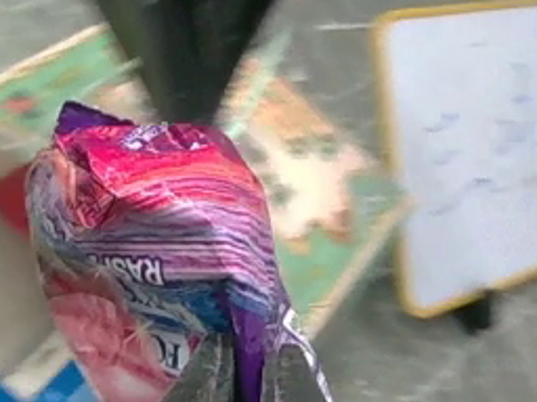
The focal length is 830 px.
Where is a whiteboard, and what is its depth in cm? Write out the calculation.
Pixel: (514, 122)
Endpoints: (505, 3), (530, 276)
Size in pixels = √((530 − 505)² + (276 − 3)²) = 274 px
Actual size ≈ 21.0 cm
Depth = focal length × actual size ÷ size in pixels = 830 × 21.0 ÷ 274 = 63.6 cm
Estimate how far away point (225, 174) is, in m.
0.146
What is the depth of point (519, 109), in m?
0.628
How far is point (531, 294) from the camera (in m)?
0.678
